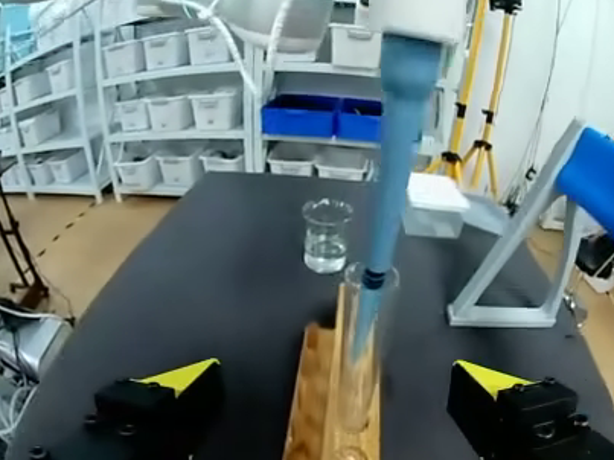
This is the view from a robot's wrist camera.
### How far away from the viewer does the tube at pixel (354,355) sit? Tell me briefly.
0.14 metres from the camera.

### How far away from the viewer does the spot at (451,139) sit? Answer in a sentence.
It's 1.61 metres away.

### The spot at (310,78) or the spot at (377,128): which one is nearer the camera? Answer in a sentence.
It looks like the spot at (377,128) is nearer.

